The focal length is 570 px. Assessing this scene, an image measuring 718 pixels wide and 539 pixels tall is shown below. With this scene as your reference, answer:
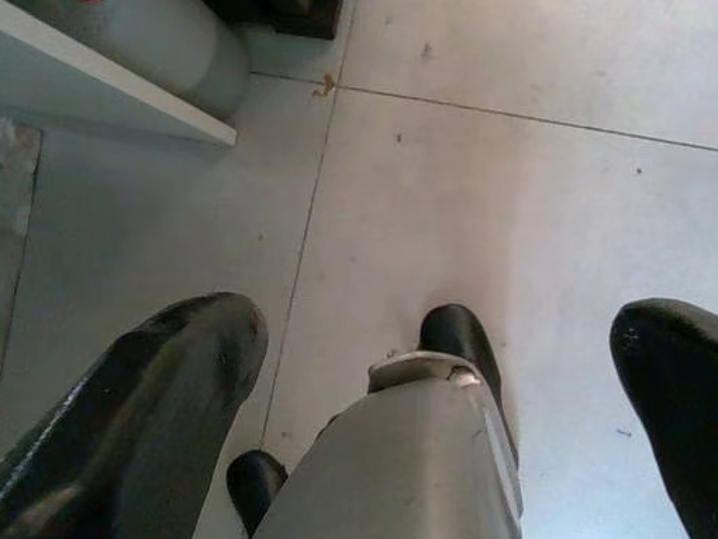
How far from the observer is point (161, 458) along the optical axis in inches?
2.70

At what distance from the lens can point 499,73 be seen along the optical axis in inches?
23.29

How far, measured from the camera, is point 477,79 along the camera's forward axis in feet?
1.96

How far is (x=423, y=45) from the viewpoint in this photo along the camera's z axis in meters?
0.61

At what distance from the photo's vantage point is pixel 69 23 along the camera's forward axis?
0.43m

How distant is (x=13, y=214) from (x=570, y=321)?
0.68 metres

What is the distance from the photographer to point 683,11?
55.0 cm

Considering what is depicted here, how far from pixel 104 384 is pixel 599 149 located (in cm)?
59.1

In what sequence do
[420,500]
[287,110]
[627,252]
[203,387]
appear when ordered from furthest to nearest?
1. [287,110]
2. [627,252]
3. [420,500]
4. [203,387]

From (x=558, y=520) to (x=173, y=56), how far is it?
594 mm

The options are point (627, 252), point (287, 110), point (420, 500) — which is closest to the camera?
point (420, 500)

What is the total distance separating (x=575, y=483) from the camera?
58.0 cm

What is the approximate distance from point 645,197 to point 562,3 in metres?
0.22

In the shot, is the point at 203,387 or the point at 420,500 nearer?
the point at 203,387

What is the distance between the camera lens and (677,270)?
0.56 m

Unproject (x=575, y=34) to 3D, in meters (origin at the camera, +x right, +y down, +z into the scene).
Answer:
(0.226, -0.246, 0.573)

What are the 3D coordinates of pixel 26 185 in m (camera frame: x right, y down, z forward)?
(-0.414, -0.106, 0.731)

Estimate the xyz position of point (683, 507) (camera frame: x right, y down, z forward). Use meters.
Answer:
(0.048, 0.035, 0.081)

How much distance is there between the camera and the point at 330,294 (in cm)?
64.1

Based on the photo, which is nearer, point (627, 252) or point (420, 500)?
point (420, 500)

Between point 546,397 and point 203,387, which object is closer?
point 203,387

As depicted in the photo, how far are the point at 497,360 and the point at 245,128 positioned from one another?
15.15 inches

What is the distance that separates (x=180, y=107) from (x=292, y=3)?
148 mm
